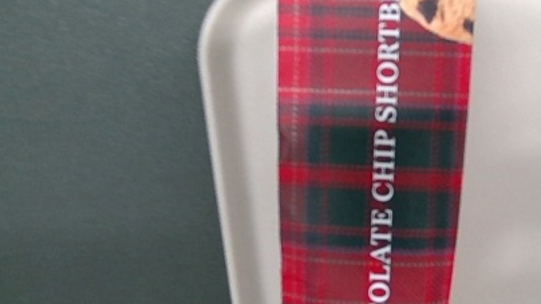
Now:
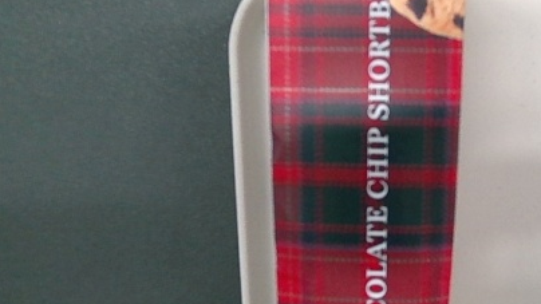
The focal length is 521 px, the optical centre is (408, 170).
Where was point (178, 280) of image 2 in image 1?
[172, 285]
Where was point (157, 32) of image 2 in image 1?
[132, 51]
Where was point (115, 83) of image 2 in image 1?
[97, 102]
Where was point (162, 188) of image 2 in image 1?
[150, 198]
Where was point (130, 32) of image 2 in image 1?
[107, 53]
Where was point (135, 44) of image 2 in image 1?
[113, 64]
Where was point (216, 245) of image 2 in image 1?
[205, 249]
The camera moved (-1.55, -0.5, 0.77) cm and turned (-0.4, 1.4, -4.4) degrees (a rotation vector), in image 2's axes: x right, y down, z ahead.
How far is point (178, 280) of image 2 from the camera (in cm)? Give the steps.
Match in image 1: (172, 285)
Lens distortion: small
Without the rotation = (172, 285) rotated by (0.4, -1.4, 4.4) degrees = (149, 263)
Shift in x = 149 - 178 = -29 px
Pixels from centre = 149 - 408 = -259 px
Depth = (focal length · move right - pixels from centre · move ahead) / shift = (521 · (-1.55) - (-259) · 0.77) / (-29) = (-807.55 - (-199.43)) / (-29) = -608.12 / (-29) = 21.0 cm
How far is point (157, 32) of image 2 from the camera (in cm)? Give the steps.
Match in image 1: (132, 51)
Lens distortion: small
Without the rotation = (132, 51) rotated by (0.4, -1.4, 4.4) degrees = (125, 24)
Shift in x = 125 - 157 = -32 px
Pixels from centre = 125 - 408 = -283 px
Depth = (focal length · move right - pixels from centre · move ahead) / shift = (521 · (-1.55) - (-283) · 0.77) / (-32) = (-807.55 - (-217.91)) / (-32) = -589.64 / (-32) = 18.4 cm
